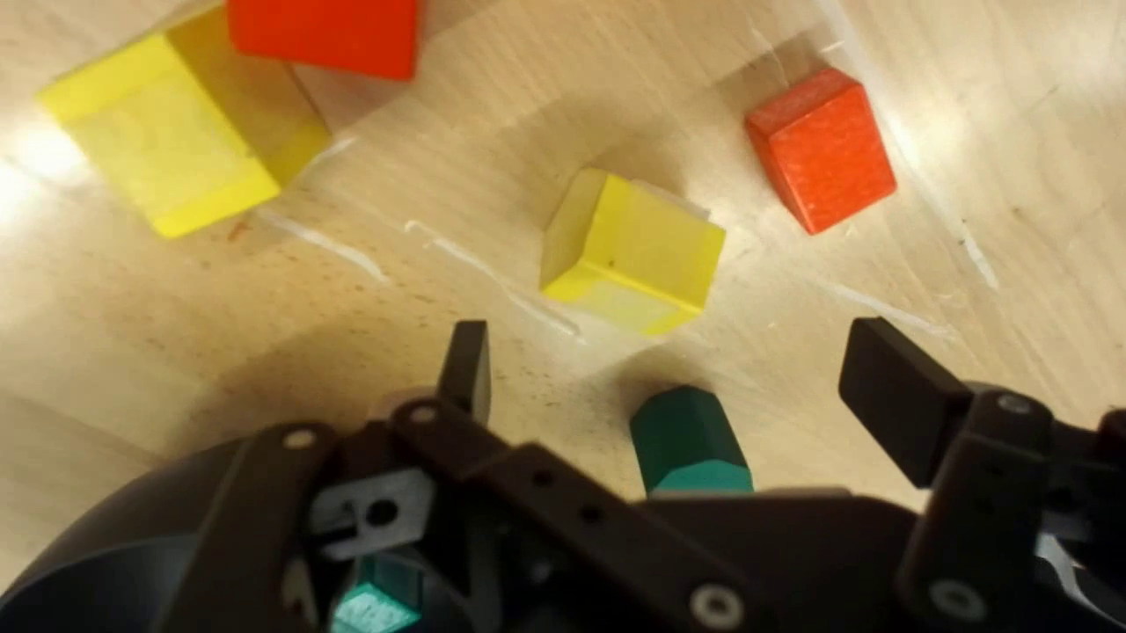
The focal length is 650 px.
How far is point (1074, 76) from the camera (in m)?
0.208
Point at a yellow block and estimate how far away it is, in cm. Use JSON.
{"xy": [189, 117], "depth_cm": 14.4}
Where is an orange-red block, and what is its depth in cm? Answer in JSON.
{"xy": [815, 133], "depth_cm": 18.2}
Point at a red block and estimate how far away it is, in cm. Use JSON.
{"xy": [354, 36], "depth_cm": 13.5}
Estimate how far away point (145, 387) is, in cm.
22.8
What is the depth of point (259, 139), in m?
0.154
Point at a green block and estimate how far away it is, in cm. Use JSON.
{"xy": [686, 445], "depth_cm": 22.5}
